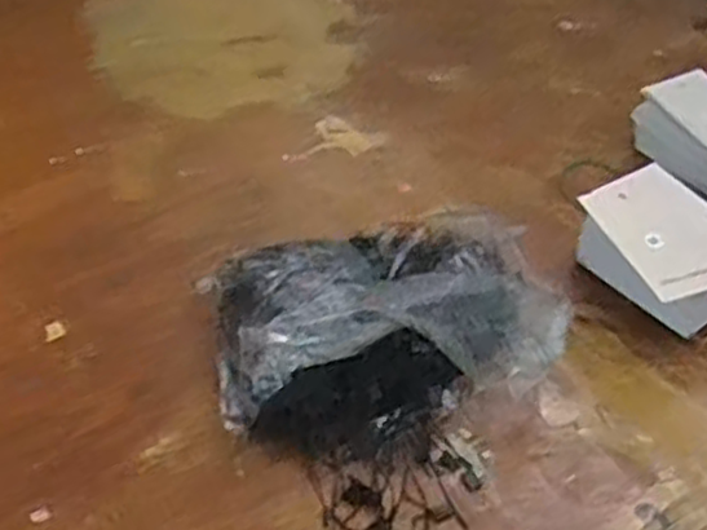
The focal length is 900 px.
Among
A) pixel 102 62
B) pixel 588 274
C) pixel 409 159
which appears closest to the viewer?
pixel 588 274

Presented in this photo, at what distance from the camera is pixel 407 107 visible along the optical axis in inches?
25.28

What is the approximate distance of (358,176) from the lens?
585 mm

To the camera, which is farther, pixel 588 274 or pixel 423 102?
pixel 423 102

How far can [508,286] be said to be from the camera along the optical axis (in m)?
0.487

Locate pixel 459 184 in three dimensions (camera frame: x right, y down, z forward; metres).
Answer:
(0.069, -0.052, 0.580)

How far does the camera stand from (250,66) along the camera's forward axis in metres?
0.672

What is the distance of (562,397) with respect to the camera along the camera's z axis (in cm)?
46.0

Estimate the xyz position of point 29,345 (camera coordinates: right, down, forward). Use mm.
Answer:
(-170, 42, 470)

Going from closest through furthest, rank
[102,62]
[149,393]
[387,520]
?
[387,520]
[149,393]
[102,62]

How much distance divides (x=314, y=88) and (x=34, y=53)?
0.209 m

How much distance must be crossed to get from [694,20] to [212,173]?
17.58 inches

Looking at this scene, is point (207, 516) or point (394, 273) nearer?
point (207, 516)

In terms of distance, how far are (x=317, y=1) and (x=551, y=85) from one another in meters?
0.209

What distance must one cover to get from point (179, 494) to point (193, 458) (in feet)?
0.062

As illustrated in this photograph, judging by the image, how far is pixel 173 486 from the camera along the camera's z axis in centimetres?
41.2

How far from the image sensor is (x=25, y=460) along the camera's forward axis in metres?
0.422

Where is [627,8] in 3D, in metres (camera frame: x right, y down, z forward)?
(0.231, -0.216, 0.752)

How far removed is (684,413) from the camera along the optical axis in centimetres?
45.3

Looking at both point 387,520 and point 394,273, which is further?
point 394,273

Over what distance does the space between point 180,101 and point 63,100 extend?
79mm

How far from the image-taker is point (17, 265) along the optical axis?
512mm

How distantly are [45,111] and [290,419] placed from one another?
0.314 metres
